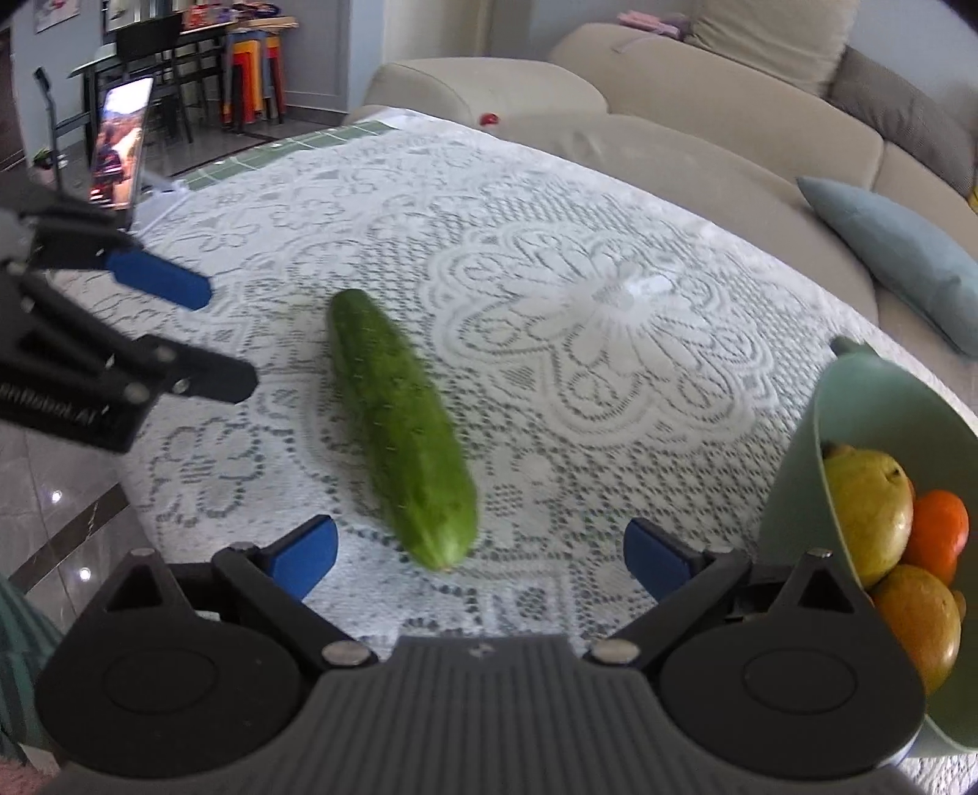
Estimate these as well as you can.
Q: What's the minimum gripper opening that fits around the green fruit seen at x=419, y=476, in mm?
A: 35 mm wide.
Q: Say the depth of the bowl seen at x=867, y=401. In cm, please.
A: Depth: 17 cm.
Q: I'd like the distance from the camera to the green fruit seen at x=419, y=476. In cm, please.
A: Roughly 16 cm.
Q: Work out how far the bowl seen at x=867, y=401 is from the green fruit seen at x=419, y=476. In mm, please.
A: Roughly 222 mm in a straight line.
